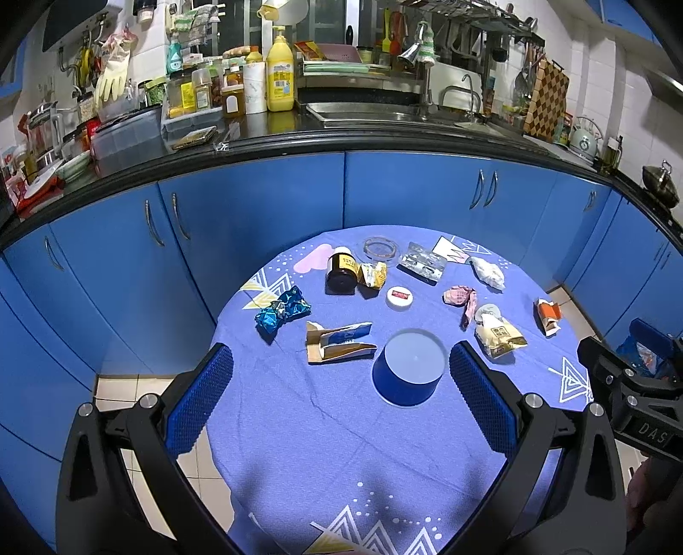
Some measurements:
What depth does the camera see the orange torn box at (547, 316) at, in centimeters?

About 32 centimeters

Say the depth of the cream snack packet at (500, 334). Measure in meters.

About 0.30 meters

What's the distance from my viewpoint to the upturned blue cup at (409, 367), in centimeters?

About 25 centimeters

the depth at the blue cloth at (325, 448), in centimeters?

About 23 centimeters

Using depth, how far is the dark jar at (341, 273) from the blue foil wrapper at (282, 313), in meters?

About 0.10 meters

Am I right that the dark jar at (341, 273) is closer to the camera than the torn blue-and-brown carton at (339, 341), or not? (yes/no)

No

